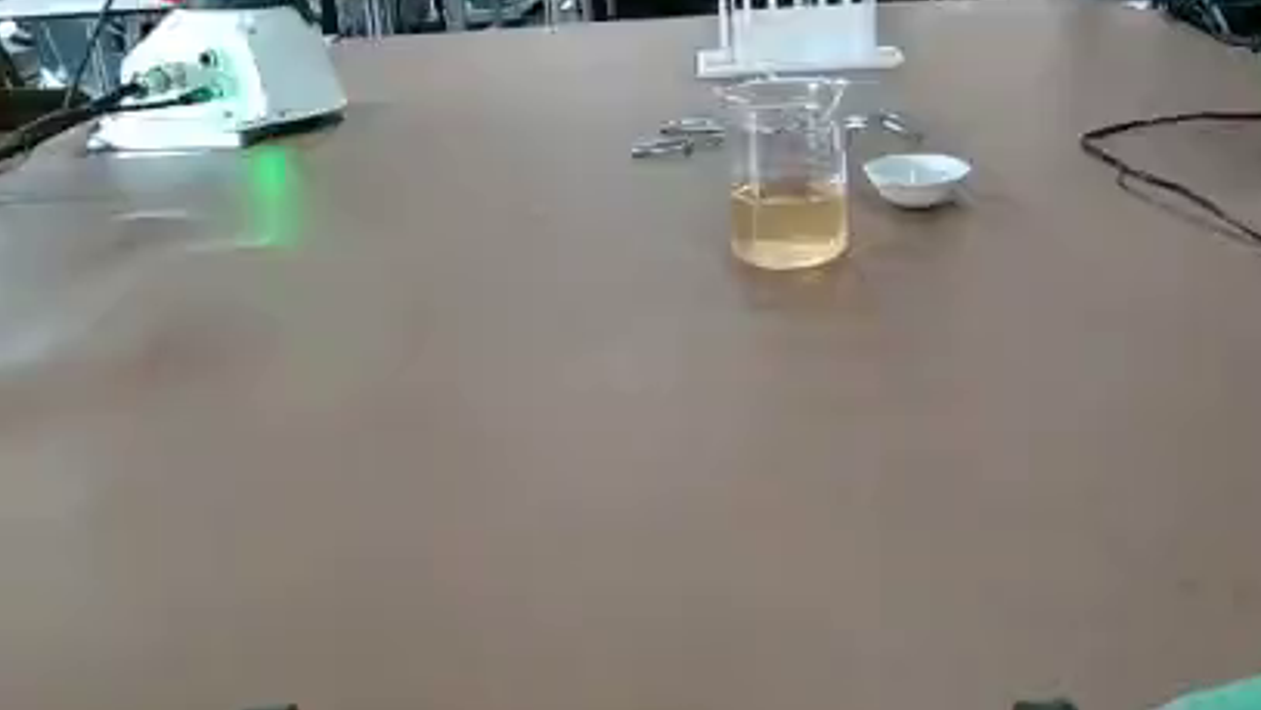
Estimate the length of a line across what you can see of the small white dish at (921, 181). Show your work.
Physical size ≈ 5.7 cm
Opposite edges: (872, 181), (962, 181)
Size in the image = 962 − 872 = 90 px
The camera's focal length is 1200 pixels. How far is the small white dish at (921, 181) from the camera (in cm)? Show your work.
Depth = focal length × physical size / size in the image = 1200 × 5.7 / 90 = 76.0 cm
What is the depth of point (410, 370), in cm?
57.8
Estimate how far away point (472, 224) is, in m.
0.81
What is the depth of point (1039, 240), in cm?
71.7
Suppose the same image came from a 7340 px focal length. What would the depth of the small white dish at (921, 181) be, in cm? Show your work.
Depth = focal length × physical size / size in the image = 7340 × 5.7 / 90 = 464.9 cm
